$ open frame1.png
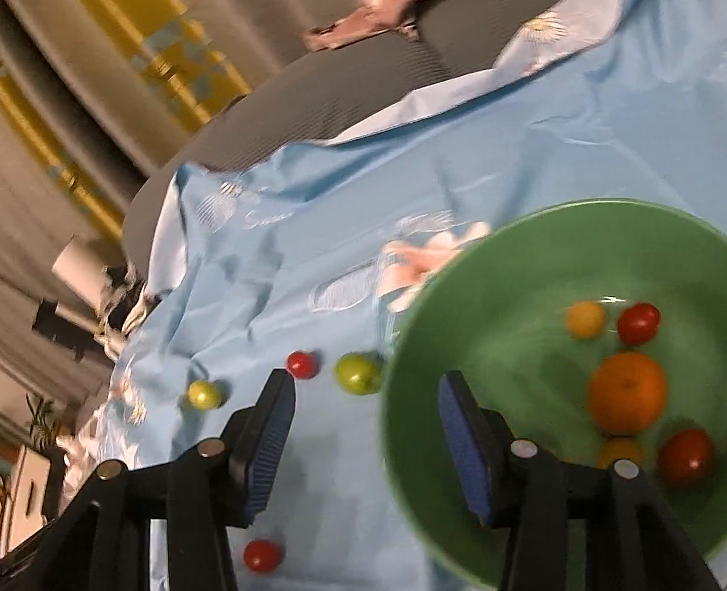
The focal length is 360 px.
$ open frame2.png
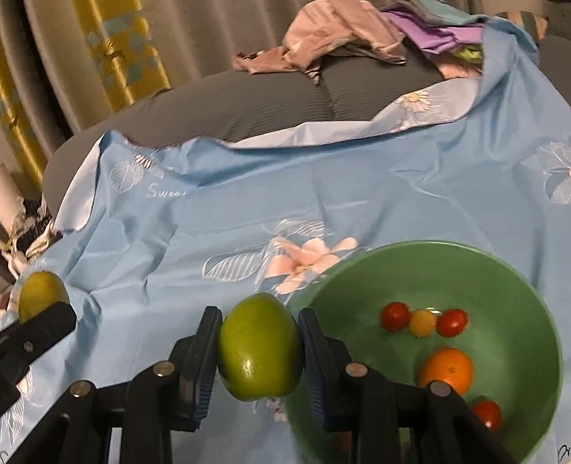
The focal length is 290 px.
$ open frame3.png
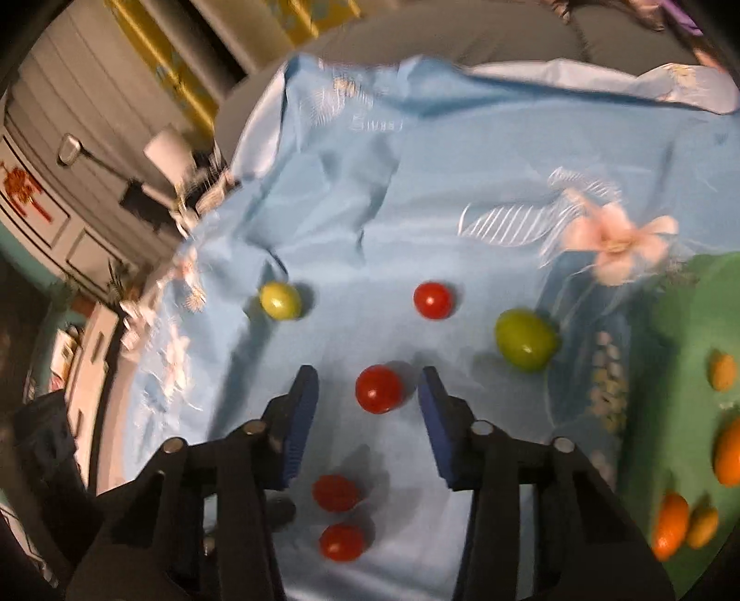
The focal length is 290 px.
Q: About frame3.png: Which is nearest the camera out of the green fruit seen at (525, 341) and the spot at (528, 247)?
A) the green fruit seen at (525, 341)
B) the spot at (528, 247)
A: A
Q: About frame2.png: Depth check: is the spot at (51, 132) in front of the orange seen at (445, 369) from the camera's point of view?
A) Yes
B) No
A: B
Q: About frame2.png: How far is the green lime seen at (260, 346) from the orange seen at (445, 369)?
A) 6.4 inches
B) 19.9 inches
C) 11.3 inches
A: A
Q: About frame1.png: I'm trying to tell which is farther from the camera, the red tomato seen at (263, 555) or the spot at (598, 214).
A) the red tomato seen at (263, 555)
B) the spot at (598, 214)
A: A
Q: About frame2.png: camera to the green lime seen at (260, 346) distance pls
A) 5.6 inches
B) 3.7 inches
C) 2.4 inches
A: B
